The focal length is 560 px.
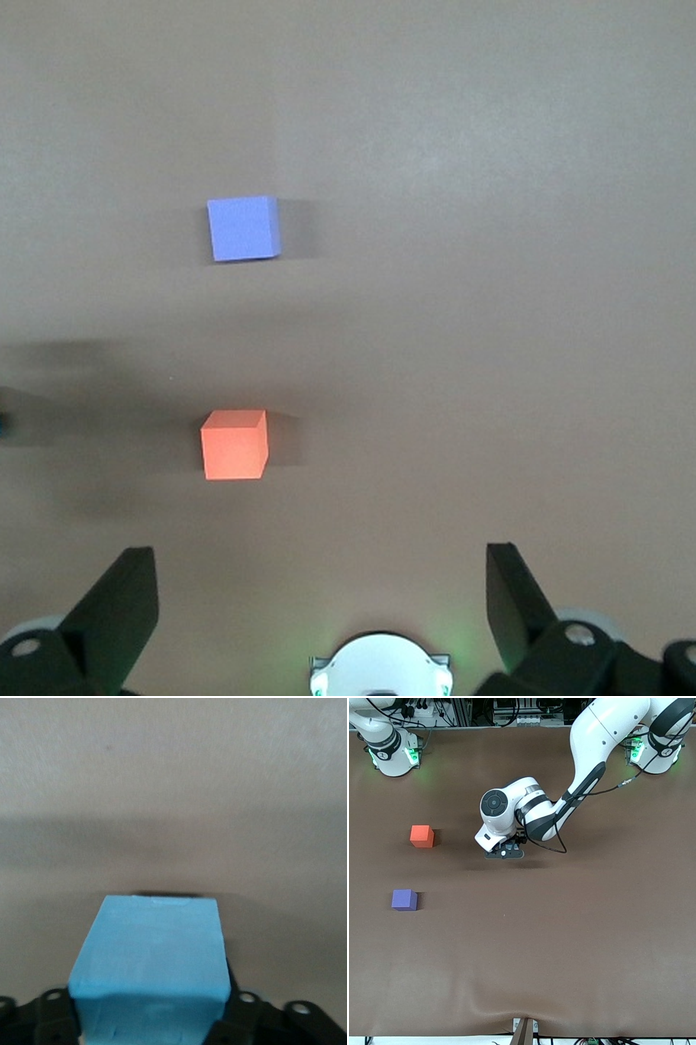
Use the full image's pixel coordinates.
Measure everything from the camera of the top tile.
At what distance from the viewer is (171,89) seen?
586 millimetres

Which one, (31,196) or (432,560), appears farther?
(432,560)

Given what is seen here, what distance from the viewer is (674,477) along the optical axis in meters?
0.671

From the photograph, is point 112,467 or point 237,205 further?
point 112,467

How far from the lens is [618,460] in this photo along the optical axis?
2.190 ft

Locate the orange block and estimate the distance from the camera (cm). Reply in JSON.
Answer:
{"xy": [235, 442], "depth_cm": 62.0}

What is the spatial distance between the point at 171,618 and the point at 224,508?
0.182 meters

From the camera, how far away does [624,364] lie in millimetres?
639

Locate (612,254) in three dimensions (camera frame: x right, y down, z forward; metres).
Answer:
(0.292, -0.103, 0.610)

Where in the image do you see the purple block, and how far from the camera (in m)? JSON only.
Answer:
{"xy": [244, 229], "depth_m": 0.569}

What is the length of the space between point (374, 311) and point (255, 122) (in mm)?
237

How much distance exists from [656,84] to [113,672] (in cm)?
67.2

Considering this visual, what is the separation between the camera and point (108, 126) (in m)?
0.597

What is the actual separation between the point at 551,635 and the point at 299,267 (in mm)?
549

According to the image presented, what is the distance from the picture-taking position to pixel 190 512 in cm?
70.3

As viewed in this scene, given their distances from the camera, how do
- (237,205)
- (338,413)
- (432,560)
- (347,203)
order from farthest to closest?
(432,560) → (338,413) → (347,203) → (237,205)

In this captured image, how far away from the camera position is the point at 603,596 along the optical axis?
0.713 metres

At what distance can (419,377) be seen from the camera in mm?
651

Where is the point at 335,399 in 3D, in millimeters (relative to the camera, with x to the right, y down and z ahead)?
(-14, 61, 661)
